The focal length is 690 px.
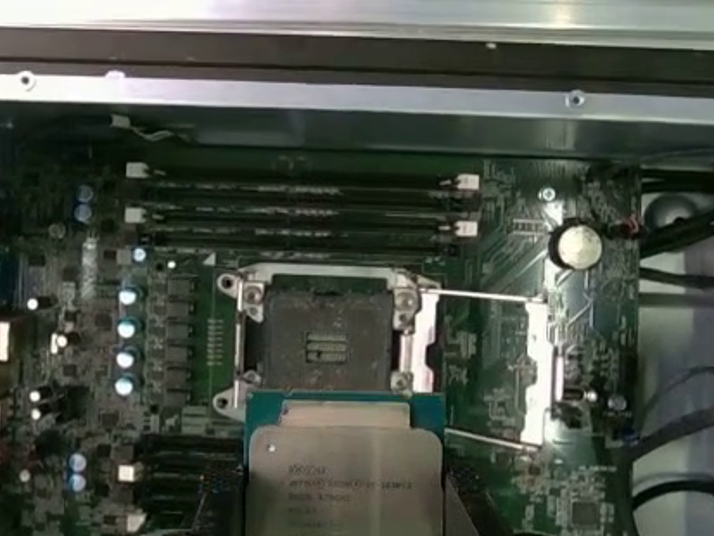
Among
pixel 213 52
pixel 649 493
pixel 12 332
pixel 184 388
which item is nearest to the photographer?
pixel 213 52

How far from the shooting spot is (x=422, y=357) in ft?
1.027

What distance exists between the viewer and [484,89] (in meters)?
0.170

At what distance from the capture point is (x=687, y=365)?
0.344 metres

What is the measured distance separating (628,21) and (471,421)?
0.695 feet

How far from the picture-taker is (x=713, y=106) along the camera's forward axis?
0.573 feet

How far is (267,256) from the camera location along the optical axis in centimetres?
31.7

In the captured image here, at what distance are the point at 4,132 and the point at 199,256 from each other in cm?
10.0

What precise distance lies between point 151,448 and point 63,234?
0.107m

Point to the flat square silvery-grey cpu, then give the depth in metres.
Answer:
[341,507], 0.155 metres

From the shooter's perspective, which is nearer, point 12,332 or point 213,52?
point 213,52

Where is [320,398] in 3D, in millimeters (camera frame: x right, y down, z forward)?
(-9, 30, 163)

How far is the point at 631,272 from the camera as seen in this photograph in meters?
0.329

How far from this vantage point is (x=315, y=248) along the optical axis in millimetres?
317

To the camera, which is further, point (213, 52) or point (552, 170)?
point (552, 170)

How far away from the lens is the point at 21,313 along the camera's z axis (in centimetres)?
30.2

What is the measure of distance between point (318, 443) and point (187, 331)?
17.2cm

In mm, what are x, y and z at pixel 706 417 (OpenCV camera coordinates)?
(131, 56, 273)
